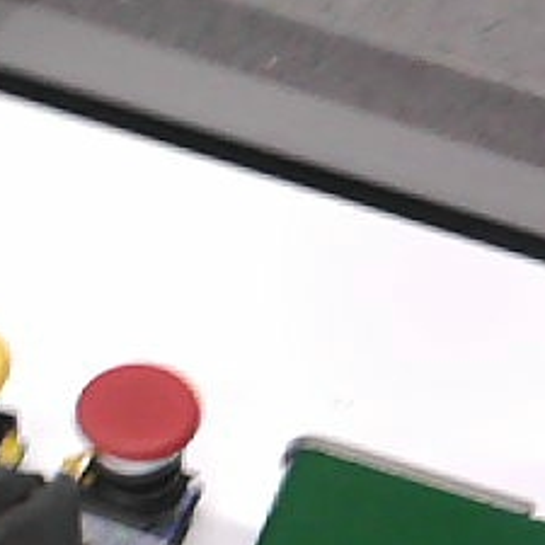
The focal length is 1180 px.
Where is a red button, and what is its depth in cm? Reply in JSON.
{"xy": [136, 412], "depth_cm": 37.0}
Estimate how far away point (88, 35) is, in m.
0.54
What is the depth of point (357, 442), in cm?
46.7
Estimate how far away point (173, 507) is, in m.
0.40
